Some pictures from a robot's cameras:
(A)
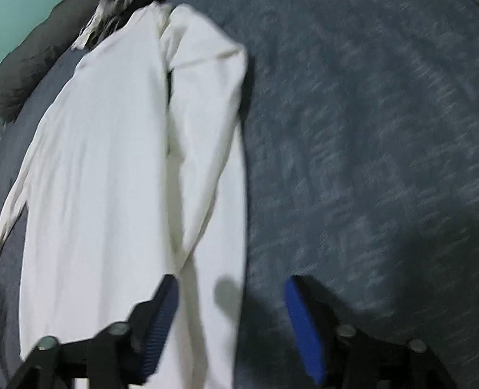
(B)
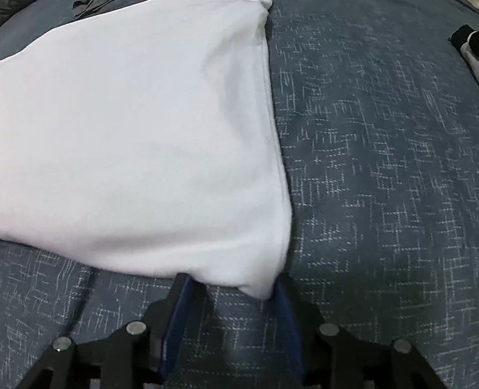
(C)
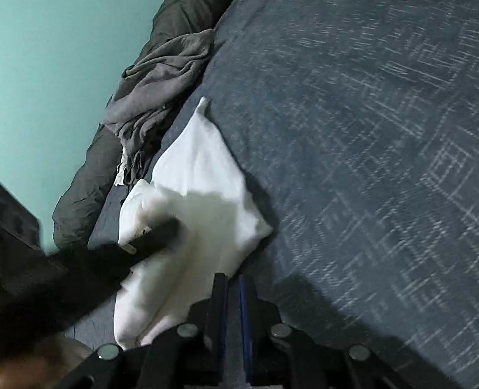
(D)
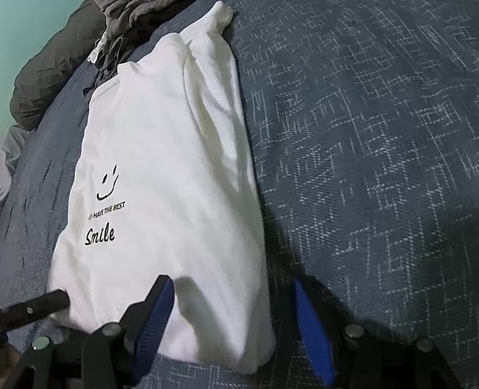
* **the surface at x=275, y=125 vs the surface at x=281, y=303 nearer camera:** The surface at x=281, y=303.
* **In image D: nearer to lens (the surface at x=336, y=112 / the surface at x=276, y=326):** The surface at x=276, y=326.
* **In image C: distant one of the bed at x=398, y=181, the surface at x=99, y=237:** The surface at x=99, y=237.
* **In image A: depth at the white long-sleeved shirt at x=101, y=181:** 21.3 centimetres.
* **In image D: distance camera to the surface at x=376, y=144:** 9.8 centimetres.
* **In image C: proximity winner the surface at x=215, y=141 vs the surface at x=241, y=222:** The surface at x=241, y=222.
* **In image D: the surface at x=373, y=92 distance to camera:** 10.7 centimetres.
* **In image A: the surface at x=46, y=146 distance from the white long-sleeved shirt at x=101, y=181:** 20.5 centimetres.
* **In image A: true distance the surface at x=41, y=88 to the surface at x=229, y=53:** 74.9 centimetres.
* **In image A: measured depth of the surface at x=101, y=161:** 22.4 centimetres.
